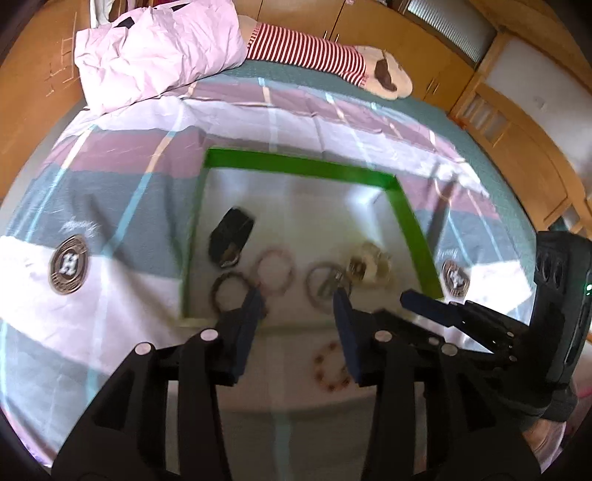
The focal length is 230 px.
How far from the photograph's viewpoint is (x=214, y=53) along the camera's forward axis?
46.2 cm

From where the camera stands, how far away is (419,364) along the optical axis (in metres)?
0.061

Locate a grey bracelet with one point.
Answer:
(326, 285)

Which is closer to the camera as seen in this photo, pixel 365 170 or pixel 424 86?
pixel 365 170

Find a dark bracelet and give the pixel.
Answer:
[229,292]

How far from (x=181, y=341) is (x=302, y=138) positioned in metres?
0.409

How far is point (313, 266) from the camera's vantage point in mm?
280

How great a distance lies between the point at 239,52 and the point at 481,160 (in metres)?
1.302

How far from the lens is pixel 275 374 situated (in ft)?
0.654

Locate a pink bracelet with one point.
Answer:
(275, 272)

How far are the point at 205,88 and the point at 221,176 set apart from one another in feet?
1.246

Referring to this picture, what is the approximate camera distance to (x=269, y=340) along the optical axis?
8.60 inches

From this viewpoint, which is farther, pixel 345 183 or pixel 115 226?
pixel 345 183

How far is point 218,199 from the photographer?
0.965 ft

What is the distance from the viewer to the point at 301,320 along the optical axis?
0.785ft

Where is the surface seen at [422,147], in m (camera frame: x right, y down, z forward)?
(0.411, -0.285, 0.616)

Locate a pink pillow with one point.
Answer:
(155,51)

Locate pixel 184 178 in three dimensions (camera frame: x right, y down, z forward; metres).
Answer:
(-0.163, -0.084, 0.299)

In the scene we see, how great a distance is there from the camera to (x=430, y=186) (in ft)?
1.575

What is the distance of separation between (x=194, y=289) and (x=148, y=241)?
8.6cm

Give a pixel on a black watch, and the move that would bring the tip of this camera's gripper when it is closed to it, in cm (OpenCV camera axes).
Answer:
(229,236), offset (-6.1, -3.3, 7.6)

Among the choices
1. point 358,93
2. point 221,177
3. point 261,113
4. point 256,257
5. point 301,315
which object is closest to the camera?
point 301,315

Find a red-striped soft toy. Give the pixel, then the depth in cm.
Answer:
(315, 48), 71.1 cm
